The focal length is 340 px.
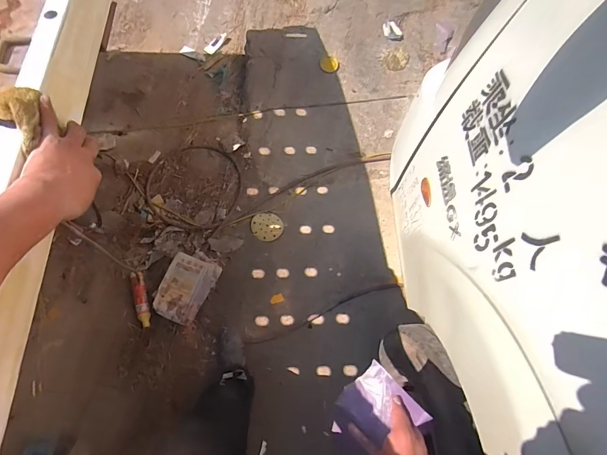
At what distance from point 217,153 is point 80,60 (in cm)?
107.6

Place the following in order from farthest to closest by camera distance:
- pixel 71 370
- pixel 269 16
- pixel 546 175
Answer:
pixel 269 16
pixel 71 370
pixel 546 175

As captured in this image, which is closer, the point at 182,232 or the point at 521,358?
the point at 521,358

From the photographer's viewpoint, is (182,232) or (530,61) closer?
(530,61)

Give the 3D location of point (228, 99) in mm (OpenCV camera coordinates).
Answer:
(-401, -667, 1760)

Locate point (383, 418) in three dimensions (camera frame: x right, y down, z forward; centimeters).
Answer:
(12.4, 30.3, 56.3)

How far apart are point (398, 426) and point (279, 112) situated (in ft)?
4.853

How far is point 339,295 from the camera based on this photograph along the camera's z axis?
1.458m

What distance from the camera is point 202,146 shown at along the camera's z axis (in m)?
1.661

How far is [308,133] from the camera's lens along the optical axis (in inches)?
67.66

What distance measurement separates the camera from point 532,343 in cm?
53.5

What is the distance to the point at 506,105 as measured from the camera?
621mm

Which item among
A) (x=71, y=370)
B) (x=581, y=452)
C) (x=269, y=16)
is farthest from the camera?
(x=269, y=16)

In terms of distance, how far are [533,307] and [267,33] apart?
1759 millimetres

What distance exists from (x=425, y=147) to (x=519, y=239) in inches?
15.84

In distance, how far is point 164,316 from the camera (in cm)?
132.9

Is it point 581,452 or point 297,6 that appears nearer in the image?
point 581,452

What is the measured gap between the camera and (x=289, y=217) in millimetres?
1580

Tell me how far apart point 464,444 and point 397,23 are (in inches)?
76.33

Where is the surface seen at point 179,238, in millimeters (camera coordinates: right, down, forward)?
(-552, 48, 1466)

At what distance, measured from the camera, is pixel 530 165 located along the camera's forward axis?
560 mm

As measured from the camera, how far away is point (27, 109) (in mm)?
418

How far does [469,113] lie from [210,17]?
5.967ft
